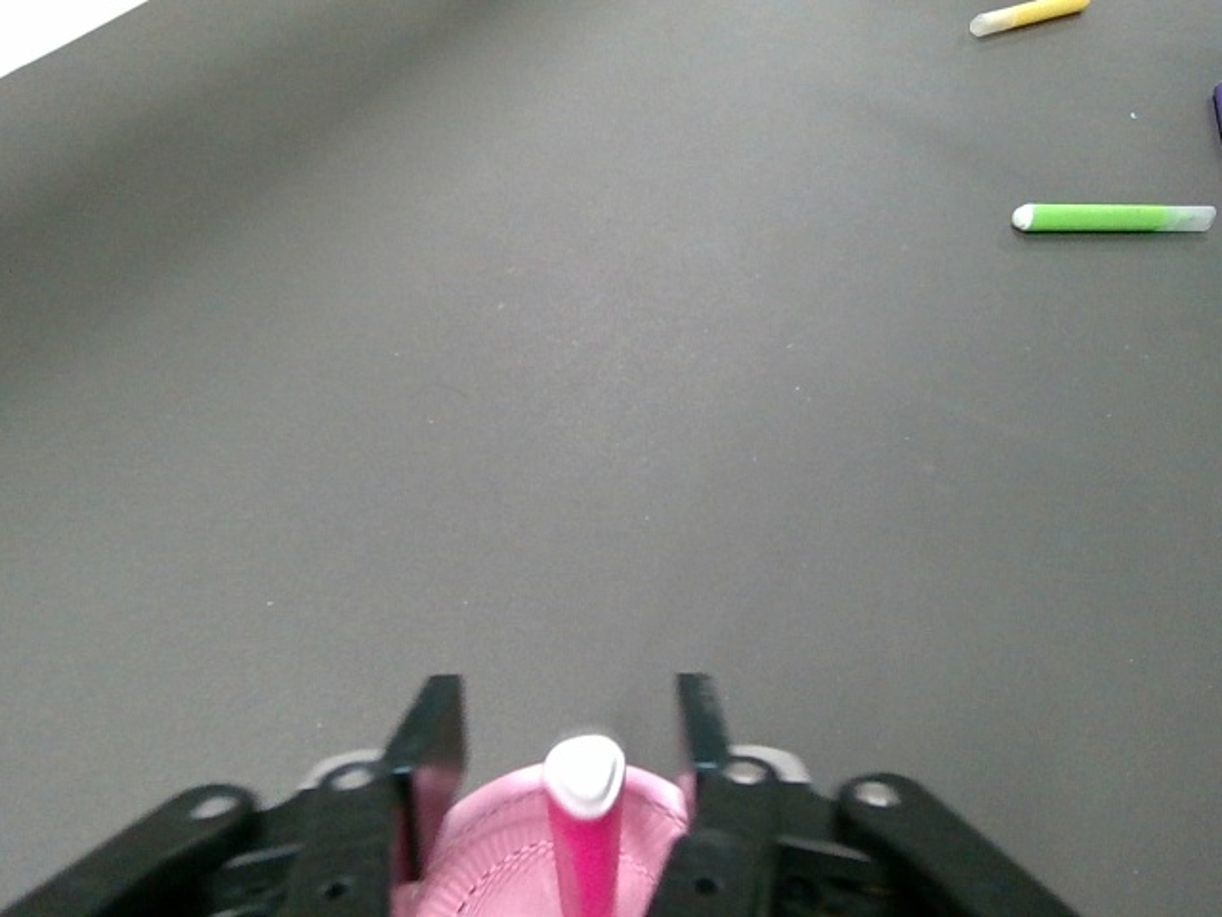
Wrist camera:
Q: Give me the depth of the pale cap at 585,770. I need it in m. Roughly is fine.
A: About 0.16 m
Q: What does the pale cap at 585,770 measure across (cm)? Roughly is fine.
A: About 2 cm
